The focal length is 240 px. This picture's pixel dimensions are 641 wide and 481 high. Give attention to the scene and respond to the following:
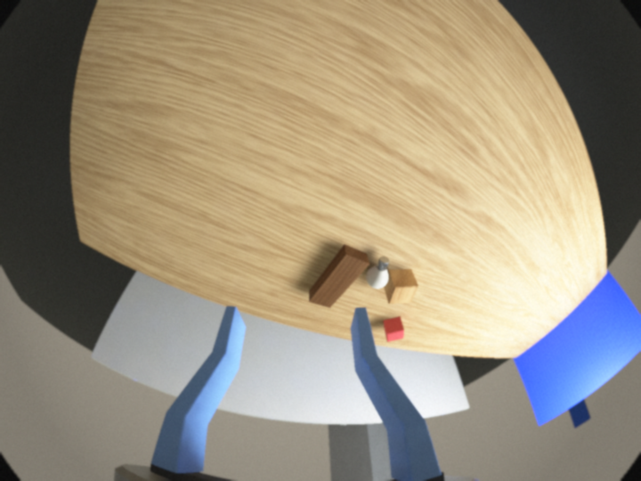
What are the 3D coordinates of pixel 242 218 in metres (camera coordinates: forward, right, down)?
(0.260, -0.088, -0.025)

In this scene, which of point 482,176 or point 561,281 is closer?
point 482,176

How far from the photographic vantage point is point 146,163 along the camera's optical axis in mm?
209

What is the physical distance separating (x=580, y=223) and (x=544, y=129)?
0.286m

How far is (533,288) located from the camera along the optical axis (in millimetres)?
388

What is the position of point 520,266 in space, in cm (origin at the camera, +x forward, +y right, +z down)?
(33.7, 37.6, 4.9)

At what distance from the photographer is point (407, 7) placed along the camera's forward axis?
0.129 m

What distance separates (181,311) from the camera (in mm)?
606

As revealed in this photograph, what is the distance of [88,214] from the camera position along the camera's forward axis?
23.8 cm

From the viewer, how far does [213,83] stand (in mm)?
170

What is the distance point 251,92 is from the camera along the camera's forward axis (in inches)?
7.07

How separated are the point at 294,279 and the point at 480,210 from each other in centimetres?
26.8

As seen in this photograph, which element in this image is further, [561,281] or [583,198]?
[561,281]

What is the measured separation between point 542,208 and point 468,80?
0.250 metres

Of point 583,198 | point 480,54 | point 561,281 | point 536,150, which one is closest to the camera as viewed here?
point 480,54

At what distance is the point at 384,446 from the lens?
1288 millimetres

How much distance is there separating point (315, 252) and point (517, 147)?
0.293m
